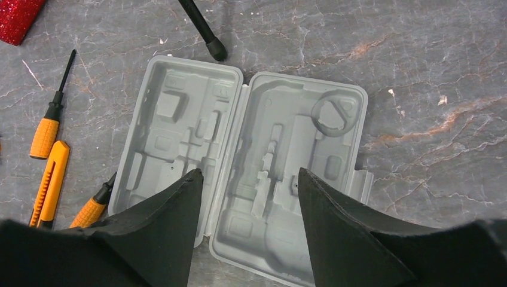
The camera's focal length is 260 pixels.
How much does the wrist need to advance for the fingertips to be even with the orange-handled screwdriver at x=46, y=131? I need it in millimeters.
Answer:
150 millimeters in the pointing direction.
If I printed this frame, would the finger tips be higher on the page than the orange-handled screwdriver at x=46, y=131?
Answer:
No.
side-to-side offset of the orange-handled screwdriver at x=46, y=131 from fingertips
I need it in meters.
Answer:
It comes to 0.276 meters left.
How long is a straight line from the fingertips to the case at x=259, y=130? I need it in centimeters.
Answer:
14.2 centimeters in a straight line.
